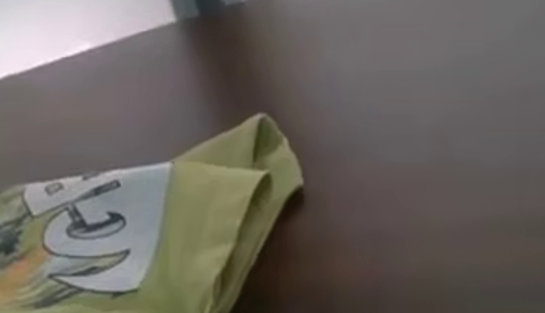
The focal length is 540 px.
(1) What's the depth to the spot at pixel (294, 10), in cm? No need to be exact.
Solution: 51 cm
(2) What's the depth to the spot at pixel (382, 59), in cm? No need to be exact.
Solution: 39 cm
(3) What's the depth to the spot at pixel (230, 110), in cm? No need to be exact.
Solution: 38 cm
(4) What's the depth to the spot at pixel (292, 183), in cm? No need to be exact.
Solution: 29 cm
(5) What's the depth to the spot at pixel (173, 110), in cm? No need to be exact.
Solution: 41 cm
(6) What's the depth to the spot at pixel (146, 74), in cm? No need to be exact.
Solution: 48 cm
